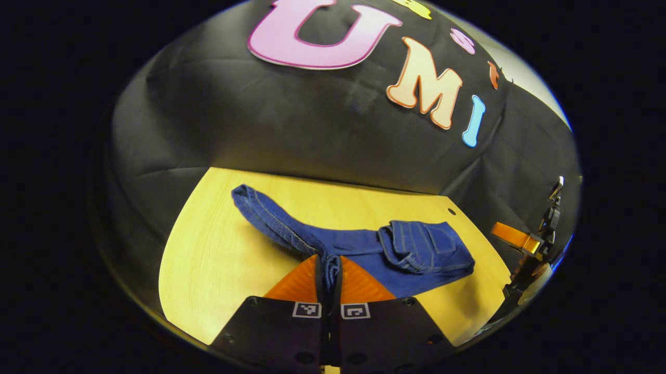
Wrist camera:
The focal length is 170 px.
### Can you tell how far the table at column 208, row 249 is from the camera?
20.6 cm.

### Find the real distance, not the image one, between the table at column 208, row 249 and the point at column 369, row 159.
47.8 cm.

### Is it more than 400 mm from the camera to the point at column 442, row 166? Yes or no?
Yes.

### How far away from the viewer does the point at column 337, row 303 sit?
7.4 cm.

